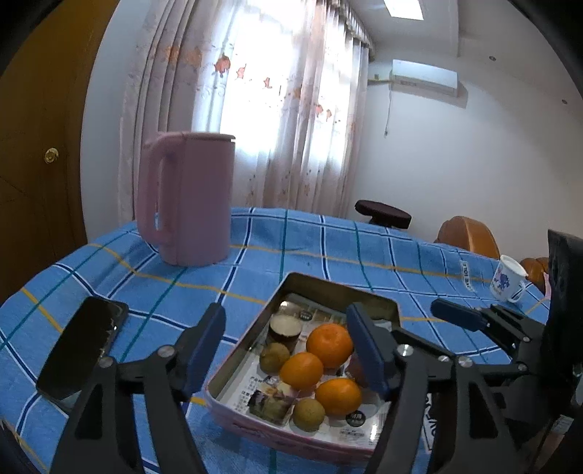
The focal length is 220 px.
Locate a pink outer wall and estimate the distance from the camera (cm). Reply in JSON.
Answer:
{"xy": [279, 435], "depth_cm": 10.5}

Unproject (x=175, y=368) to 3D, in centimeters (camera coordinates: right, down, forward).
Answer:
(-4.1, 4.4, 6.7)

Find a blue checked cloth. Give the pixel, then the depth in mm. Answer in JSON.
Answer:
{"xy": [255, 263], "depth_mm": 384}

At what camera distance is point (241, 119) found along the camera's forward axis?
103.6 cm

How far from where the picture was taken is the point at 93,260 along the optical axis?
0.812ft

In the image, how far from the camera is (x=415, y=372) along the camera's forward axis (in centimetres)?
6.0

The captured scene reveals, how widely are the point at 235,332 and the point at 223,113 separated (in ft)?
3.38

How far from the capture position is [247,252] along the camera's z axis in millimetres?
414

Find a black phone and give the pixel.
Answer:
[82, 350]

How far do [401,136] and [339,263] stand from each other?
247.2 cm

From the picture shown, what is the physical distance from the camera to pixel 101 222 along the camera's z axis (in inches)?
25.31

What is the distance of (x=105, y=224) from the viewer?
660mm

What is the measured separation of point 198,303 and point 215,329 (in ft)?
0.59

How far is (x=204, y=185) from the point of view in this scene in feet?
1.01

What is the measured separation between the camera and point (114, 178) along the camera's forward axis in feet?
2.07

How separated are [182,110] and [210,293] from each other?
85.3 cm

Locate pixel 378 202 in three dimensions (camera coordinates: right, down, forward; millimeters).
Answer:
(1065, -534, 2352)

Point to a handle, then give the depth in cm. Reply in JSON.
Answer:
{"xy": [147, 197], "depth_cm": 24.5}

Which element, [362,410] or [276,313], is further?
[276,313]

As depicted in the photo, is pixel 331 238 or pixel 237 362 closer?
pixel 237 362

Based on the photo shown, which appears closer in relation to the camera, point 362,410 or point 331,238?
point 362,410
